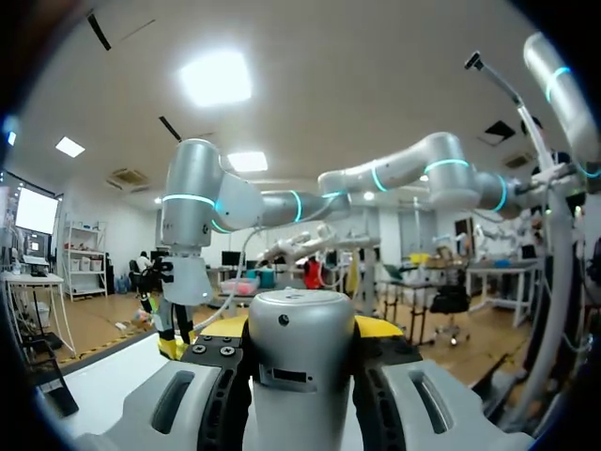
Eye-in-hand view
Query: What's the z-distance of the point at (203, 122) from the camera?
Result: 1.97 m
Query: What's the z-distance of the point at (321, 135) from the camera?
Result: 2.52 m
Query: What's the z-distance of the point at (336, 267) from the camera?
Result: 4.94 m
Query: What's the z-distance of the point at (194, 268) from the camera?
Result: 0.29 m
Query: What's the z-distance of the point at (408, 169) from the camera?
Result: 0.45 m
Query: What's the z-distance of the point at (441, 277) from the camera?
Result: 3.64 m
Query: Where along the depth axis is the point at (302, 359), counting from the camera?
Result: 0.07 m
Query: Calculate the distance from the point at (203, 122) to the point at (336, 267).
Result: 4.26 m
